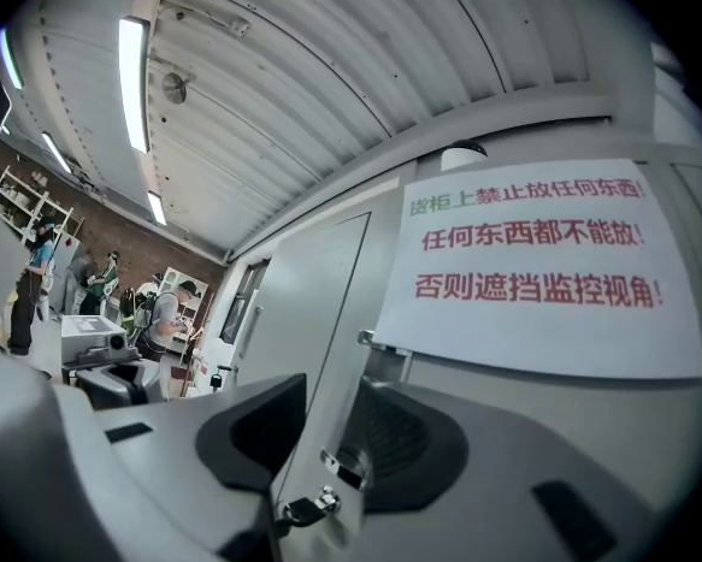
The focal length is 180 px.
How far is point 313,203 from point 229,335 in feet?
9.234

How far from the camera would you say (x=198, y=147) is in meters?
1.213

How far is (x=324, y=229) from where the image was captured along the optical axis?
28.8cm

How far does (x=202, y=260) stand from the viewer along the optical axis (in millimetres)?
3586

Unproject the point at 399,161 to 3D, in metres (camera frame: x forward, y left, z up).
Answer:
(0.993, -0.298, 0.719)

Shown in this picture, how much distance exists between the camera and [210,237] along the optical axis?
3.373 metres

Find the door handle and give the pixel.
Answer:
[308,509]

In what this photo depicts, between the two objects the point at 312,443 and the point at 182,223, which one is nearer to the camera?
the point at 312,443

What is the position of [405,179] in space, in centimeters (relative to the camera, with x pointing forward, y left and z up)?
(92.5, -30.1, 55.4)

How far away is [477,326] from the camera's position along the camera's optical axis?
3.52 inches

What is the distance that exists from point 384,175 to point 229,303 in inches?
144.25

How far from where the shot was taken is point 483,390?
75 mm

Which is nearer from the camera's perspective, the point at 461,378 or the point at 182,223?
the point at 461,378

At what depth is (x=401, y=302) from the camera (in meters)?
0.127

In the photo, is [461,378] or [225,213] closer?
[461,378]

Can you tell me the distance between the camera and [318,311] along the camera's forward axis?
0.204 metres

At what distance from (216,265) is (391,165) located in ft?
14.862

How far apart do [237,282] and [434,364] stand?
161.73 inches
